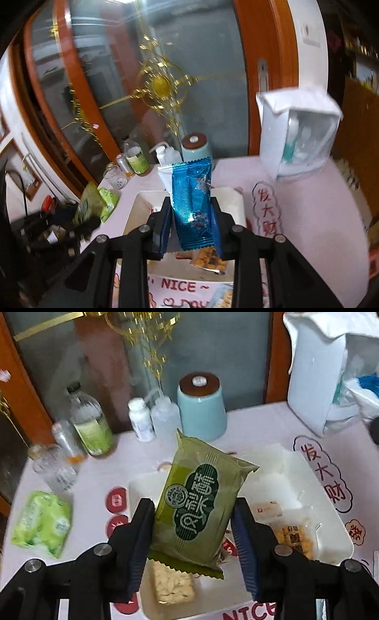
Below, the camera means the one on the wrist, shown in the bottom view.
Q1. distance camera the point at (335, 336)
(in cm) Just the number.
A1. 32.4

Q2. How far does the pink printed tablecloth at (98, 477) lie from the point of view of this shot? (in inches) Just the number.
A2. 20.5

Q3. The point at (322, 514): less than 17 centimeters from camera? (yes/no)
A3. No.

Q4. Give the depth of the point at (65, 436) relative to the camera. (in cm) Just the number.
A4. 48.4

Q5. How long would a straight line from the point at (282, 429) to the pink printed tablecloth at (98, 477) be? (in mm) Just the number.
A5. 459

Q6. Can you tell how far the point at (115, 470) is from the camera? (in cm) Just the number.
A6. 53.0

